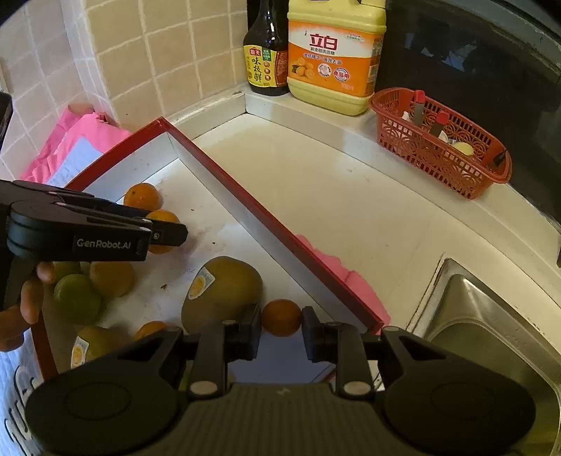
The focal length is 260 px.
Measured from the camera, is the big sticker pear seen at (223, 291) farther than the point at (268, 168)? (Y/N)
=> N
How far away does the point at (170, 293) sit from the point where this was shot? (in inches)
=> Roughly 8.5 inches
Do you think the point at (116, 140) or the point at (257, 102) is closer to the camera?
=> The point at (116, 140)
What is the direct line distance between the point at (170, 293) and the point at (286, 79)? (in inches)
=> Roughly 15.3 inches
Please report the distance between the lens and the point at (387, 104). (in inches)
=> Roughly 12.5 inches
